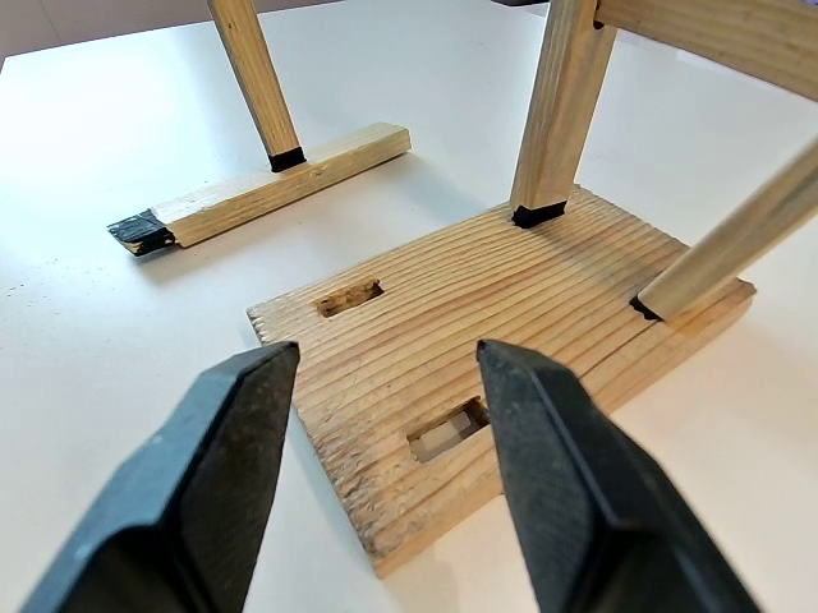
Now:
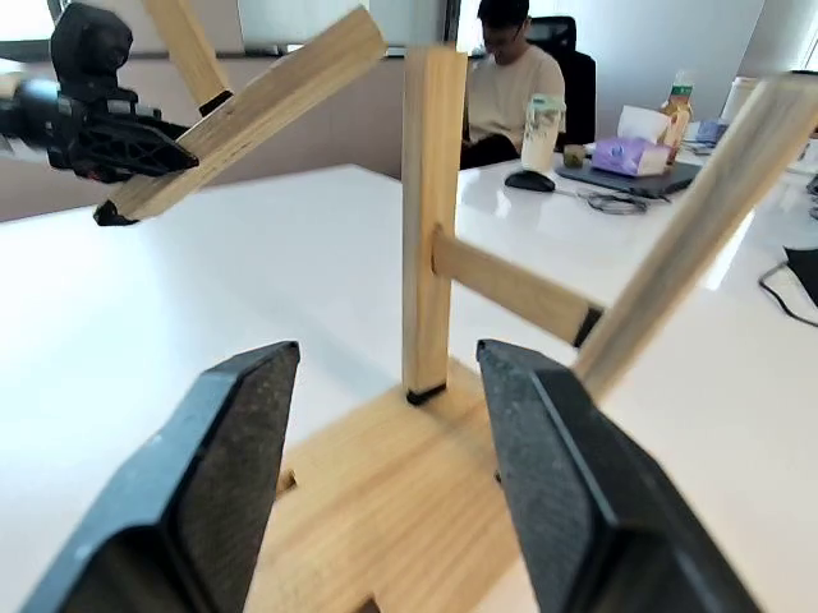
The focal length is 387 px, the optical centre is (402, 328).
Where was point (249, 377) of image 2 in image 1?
on the gripper
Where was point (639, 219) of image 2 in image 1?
hidden
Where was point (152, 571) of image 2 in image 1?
on the gripper
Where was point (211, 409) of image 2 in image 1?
on the gripper
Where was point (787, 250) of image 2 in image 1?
out of view
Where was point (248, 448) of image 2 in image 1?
on the gripper
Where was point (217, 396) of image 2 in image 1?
on the gripper
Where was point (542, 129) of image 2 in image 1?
out of view
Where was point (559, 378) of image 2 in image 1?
on the gripper
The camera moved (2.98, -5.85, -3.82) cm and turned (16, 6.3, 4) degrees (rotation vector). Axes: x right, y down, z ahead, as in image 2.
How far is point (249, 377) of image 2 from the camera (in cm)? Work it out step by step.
Match in image 1: it moves with the camera, so can't triangulate
Estimated depth ≈ 7.5 cm
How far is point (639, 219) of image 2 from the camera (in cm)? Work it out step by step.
Match in image 1: hidden, so can't triangulate
Estimated depth ≈ 69.7 cm
